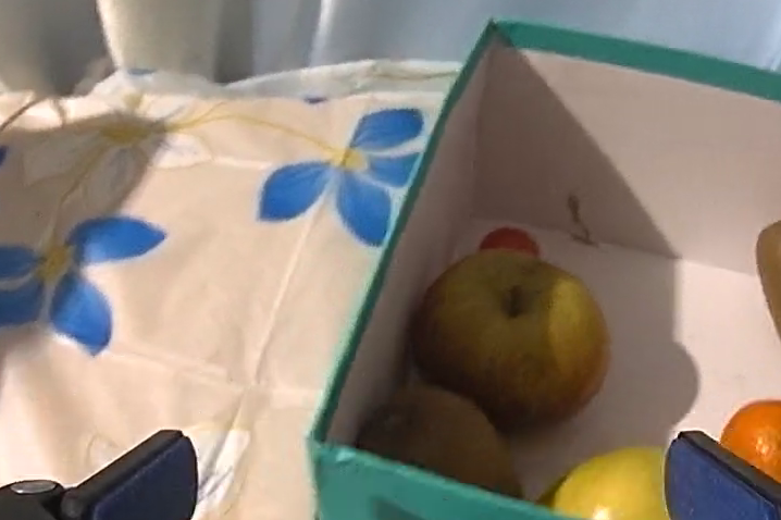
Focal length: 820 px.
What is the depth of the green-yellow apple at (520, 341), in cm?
27.9
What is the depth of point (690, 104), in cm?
31.4
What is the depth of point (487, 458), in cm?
23.0
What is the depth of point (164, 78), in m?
0.454
